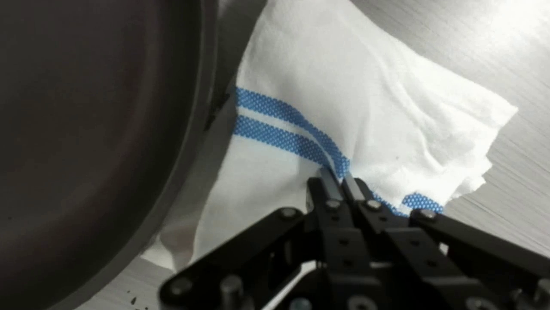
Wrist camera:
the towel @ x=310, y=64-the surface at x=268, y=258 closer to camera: The surface at x=268, y=258
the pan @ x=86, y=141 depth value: 18.4 cm
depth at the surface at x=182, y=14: 16.4 cm
